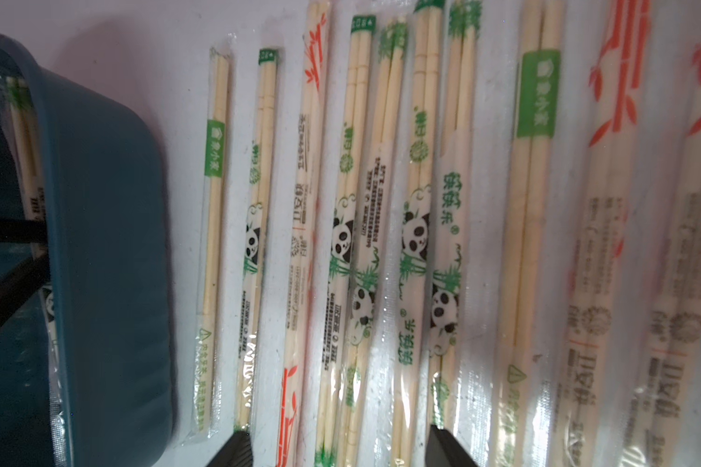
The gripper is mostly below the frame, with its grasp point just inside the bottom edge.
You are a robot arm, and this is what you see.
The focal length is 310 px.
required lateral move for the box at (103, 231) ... left
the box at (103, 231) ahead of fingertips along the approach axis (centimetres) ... 8.2
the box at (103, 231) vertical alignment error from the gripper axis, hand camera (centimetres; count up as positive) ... 3.4
